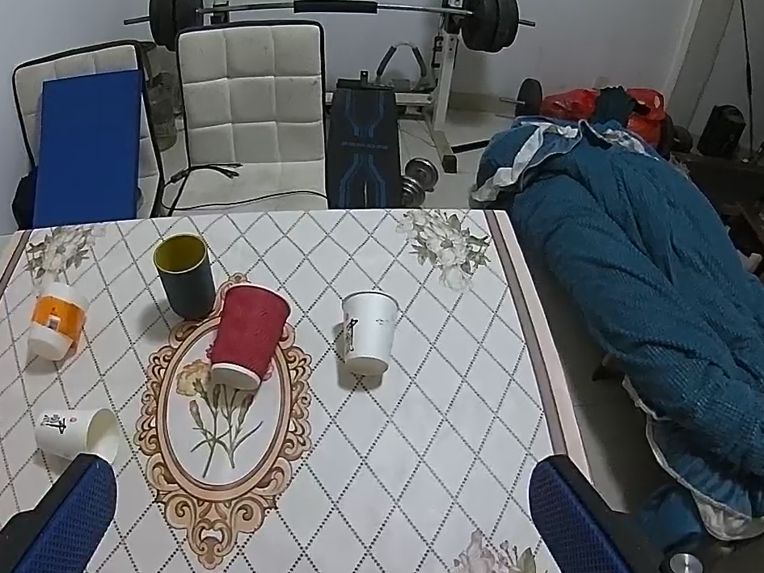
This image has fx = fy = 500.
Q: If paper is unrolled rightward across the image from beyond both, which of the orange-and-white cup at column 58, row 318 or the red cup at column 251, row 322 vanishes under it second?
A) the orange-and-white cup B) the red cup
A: B
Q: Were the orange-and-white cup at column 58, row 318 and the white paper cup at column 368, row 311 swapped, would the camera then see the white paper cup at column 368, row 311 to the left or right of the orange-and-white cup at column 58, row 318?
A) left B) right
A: A
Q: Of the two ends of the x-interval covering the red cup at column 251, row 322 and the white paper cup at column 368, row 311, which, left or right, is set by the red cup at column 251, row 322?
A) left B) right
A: A
